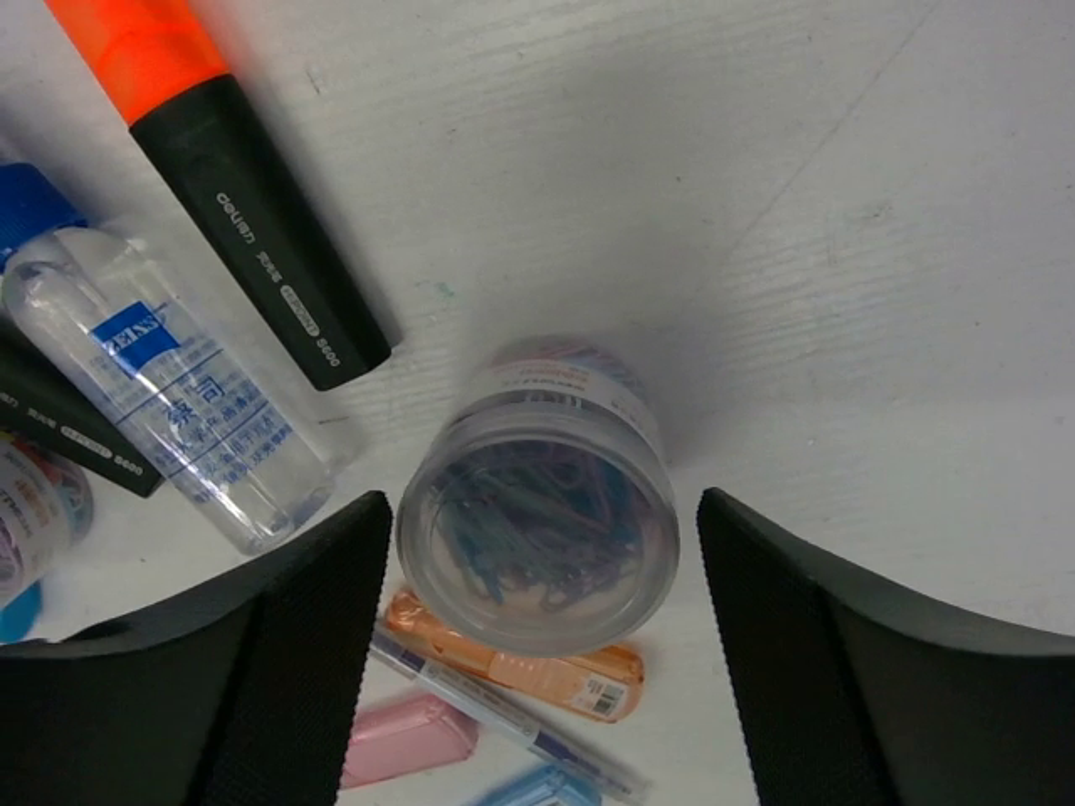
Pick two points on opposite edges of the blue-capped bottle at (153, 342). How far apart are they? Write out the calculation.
Physical size ≈ 3.1 cm
Edges: (95, 401), (185, 311)
Apparent size = sqrt((185 - 95)^2 + (401 - 311)^2) = 127 px
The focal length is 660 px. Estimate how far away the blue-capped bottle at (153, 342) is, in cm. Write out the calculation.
Distance from the camera = focal length * physical size / apparent size = 660 * 3.1 / 127 = 16.1 cm
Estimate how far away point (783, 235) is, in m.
0.157
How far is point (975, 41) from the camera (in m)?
0.137
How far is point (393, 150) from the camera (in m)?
0.156
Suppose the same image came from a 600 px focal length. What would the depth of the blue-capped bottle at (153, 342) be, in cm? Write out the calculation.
Distance from the camera = focal length * physical size / apparent size = 600 * 3.1 / 127 = 14.6 cm
